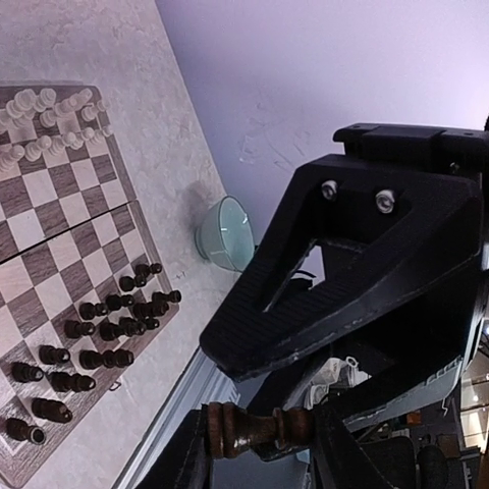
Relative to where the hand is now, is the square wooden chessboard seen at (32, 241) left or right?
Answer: The answer is left.
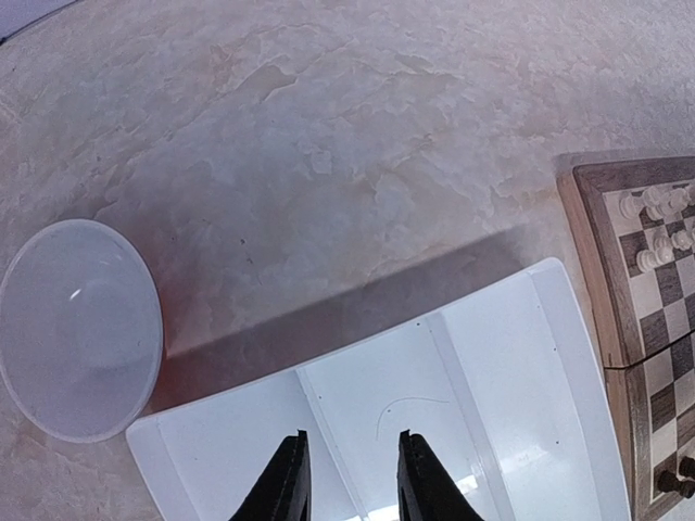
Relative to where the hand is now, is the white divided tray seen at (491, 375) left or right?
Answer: The answer is right.
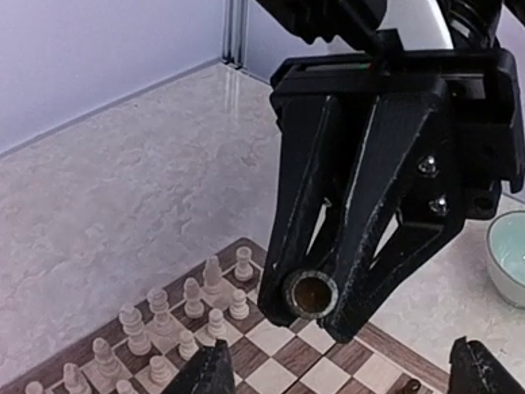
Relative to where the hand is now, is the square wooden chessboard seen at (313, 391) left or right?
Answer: The answer is left.
